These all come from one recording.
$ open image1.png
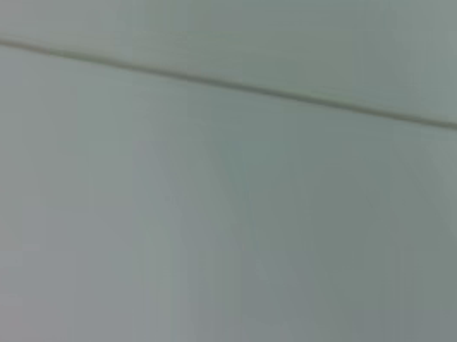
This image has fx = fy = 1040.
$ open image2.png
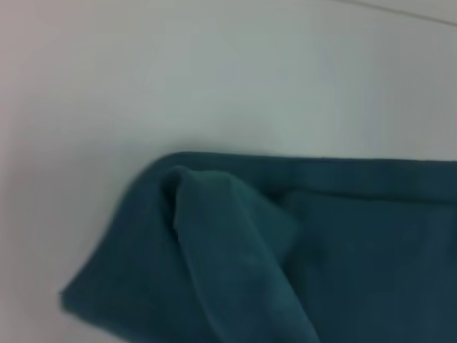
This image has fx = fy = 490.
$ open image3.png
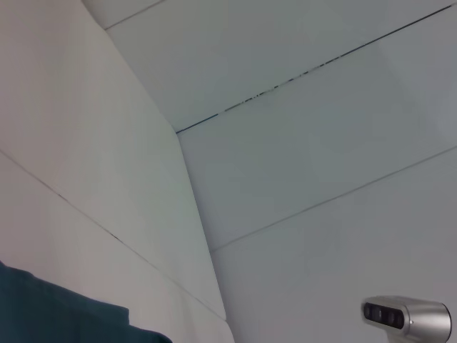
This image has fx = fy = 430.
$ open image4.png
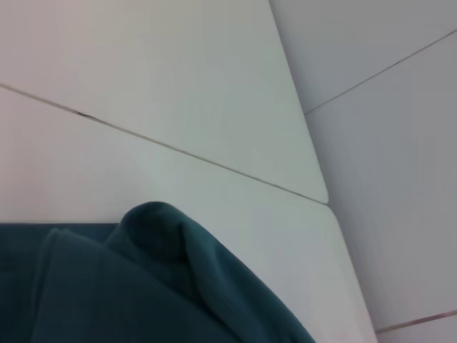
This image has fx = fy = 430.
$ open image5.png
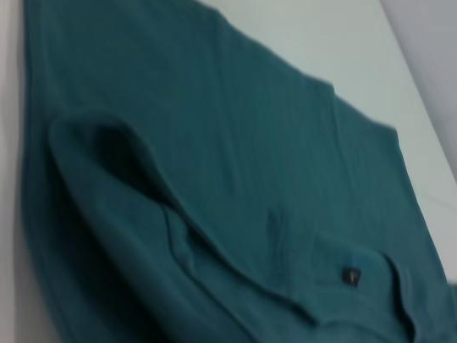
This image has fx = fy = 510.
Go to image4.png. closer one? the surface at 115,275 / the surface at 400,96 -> The surface at 115,275
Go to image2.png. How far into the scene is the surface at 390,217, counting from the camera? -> 12.4 in
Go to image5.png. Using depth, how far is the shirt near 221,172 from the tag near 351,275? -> 6.1 in
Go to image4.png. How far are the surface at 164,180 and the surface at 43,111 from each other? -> 4.7 in
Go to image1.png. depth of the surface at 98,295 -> 11.3 in
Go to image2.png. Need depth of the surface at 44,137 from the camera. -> 10.7 in
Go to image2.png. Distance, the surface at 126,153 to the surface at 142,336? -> 4.0 in
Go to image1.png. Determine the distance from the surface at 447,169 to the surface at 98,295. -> 5.8 in
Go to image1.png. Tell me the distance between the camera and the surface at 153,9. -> 13.7 in
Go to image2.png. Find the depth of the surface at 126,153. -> 11.1 in
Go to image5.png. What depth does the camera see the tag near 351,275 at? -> 17.0 in
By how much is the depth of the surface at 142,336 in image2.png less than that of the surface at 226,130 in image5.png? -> 5.2 in
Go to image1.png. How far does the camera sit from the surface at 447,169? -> 14.8 in
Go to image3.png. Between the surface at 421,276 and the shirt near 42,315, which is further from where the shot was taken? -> The surface at 421,276
